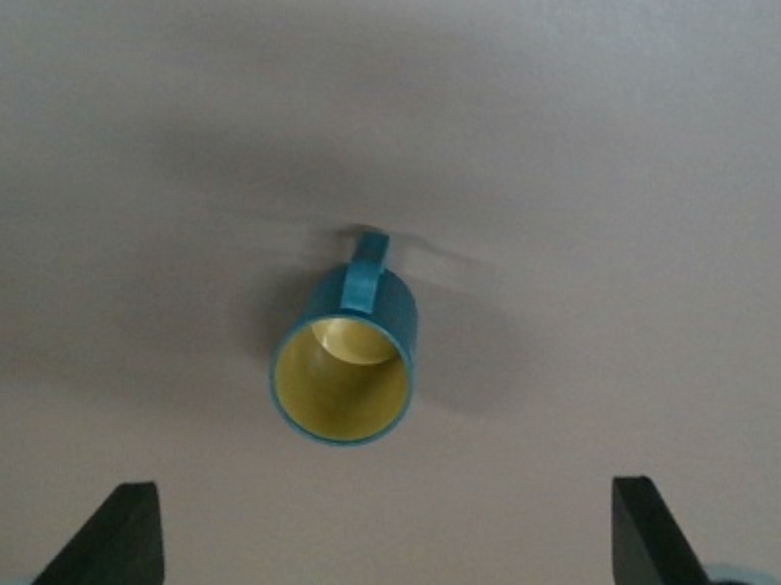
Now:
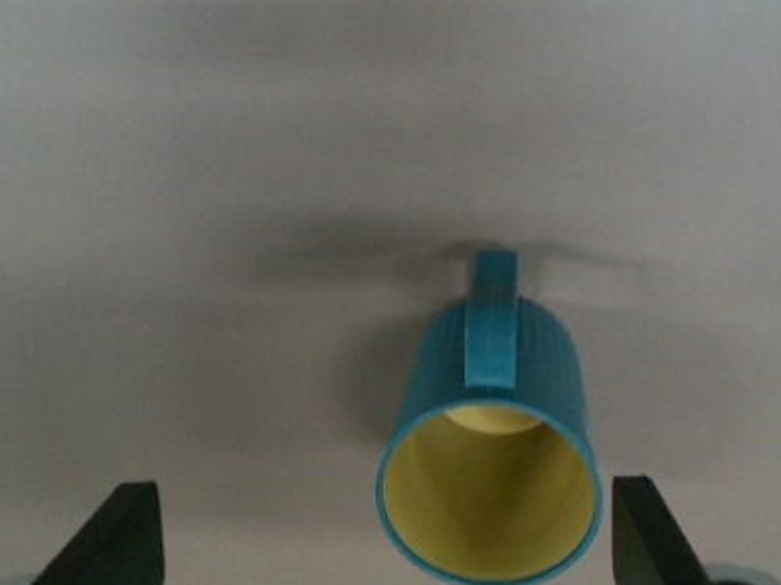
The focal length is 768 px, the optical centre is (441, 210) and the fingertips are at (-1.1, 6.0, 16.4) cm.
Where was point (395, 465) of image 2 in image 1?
[285, 356]
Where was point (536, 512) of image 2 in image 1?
[364, 404]
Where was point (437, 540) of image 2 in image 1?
[302, 409]
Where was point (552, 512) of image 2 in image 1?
[374, 404]
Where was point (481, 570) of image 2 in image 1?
[326, 432]
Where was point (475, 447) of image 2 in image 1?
[333, 364]
